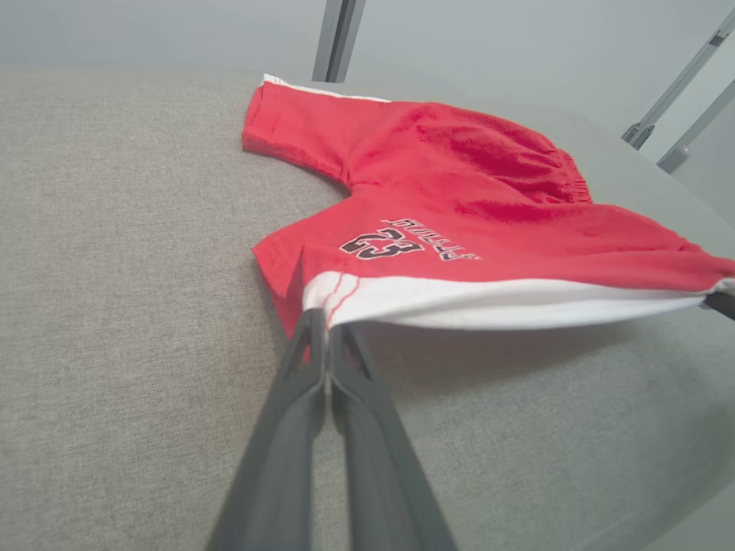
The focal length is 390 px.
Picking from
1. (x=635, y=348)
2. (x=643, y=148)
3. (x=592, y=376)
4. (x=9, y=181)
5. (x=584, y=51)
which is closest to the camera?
(x=9, y=181)

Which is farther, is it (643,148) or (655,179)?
(643,148)

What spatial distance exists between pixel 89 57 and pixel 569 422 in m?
0.755

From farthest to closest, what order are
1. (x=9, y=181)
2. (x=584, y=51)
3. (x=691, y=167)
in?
(x=691, y=167)
(x=584, y=51)
(x=9, y=181)

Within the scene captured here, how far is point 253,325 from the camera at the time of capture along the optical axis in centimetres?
20.5

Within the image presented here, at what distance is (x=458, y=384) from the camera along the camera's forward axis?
0.745 ft

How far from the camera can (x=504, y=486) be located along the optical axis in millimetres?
204

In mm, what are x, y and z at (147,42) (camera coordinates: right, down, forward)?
(-337, -360, 574)

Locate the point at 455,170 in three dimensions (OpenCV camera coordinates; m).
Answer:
(0.071, -0.086, 0.328)

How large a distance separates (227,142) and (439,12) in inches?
24.76

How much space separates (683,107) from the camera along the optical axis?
1123 millimetres

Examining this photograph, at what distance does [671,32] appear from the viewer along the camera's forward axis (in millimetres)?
974

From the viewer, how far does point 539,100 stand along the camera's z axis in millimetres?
998

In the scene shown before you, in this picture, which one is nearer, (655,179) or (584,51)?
(655,179)

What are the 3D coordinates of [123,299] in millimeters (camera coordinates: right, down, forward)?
(-126, 12, 191)

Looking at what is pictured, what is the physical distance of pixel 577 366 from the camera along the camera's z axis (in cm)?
26.7

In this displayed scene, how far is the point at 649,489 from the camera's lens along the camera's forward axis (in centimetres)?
22.9

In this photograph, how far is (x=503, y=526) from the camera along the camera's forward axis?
189 millimetres

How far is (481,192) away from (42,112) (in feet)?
1.117

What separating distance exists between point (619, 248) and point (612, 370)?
85 millimetres

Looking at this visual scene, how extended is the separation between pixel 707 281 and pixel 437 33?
70.7 cm

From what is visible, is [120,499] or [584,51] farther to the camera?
[584,51]
